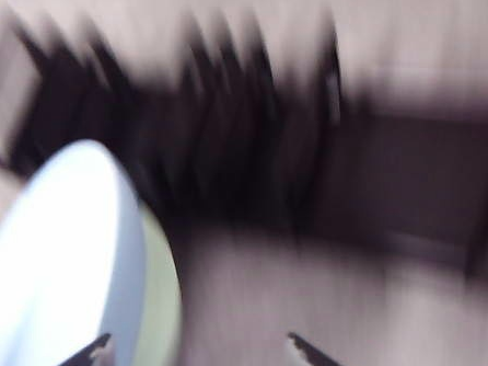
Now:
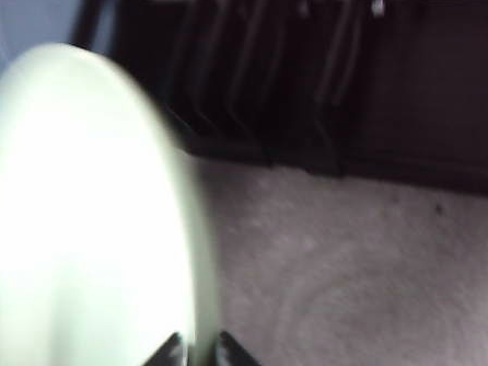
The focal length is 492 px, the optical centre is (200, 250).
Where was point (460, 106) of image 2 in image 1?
[398, 198]
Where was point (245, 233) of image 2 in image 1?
[211, 296]
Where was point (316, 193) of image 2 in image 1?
[276, 263]
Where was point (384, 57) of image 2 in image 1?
[336, 151]
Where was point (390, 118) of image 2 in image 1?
[340, 203]
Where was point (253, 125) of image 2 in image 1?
[222, 201]
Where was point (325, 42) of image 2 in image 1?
[287, 134]
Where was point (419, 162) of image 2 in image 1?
[364, 243]
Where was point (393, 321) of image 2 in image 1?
out of view
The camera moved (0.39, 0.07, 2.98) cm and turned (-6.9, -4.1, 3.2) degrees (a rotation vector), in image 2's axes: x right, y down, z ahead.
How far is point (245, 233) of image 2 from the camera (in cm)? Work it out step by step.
Same point in image 1: (211, 296)
Lens distortion: small
Corrected for the turn = (211, 296) rotated by (6.9, 4.1, -3.2) degrees = (247, 235)
Shift in x = 247 - 245 = 2 px, too small to triangulate
Depth ≈ 34.6 cm
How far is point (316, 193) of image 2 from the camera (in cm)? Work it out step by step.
Same point in image 1: (276, 263)
Lens distortion: small
Corrected for the turn = (276, 263) rotated by (6.9, 4.1, -3.2) degrees = (312, 198)
Shift in y = 198 - 193 = 5 px, too small to triangulate
Depth ≈ 32.5 cm
